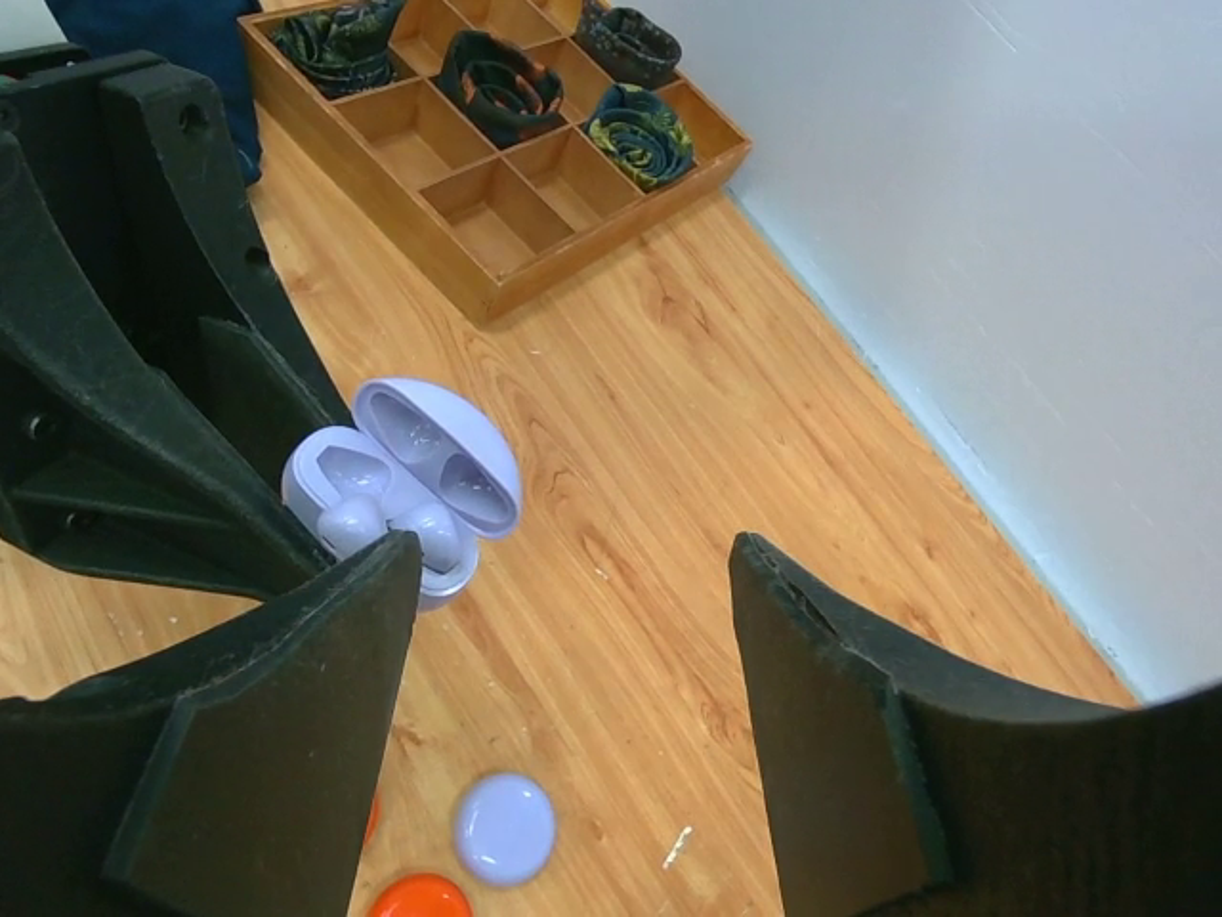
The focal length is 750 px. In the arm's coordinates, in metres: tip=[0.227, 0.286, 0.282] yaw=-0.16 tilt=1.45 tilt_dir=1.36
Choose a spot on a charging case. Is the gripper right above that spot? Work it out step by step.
Charging case: at (422, 447)
Spot straight below the gripper: (366, 772)
Error right in the image ≈ -0.030 m (measured in the arm's xy plane; from this camera angle, the point appears right of the landing spot)
Error up in the image ≈ 0.030 m
Image right, in the arm's axes = (cos(yaw), sin(yaw)) = (cos(-0.16), sin(-0.16)) = (0.987, -0.159)
Image up, in the arm's axes = (-sin(yaw), cos(yaw)) = (0.159, 0.987)
Move = error right · image right + error up · image up = -0.030 · (0.987, -0.159) + 0.030 · (0.159, 0.987) = (-0.025, 0.034) m
New position = tip + move = (0.227, 0.286) + (-0.025, 0.034) = (0.202, 0.320) m
Length of the move = √((-0.025)² + 0.034²) = 0.042 m
Lined up (within 0.02 m)? 0.042 ≥ 0.02, so no
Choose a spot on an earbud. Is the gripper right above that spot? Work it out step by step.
Earbud: at (354, 524)
Spot straight below the gripper: (366, 772)
Error right in the image ≈ -0.041 m
Error up in the image ≈ 0.010 m
Image right, in the arm's axes = (cos(yaw), sin(yaw)) = (cos(-0.16), sin(-0.16)) = (0.987, -0.159)
Image up, in the arm's axes = (-sin(yaw), cos(yaw)) = (0.159, 0.987)
Move = error right · image right + error up · image up = -0.041 · (0.987, -0.159) + 0.010 · (0.159, 0.987) = (-0.039, 0.016) m
New position = tip + move = (0.227, 0.286) + (-0.039, 0.016) = (0.188, 0.302) m
Length of the move = √((-0.039)² + 0.016²) = 0.042 m
Lined up (within 0.02 m)? 0.042 ≥ 0.02, so no
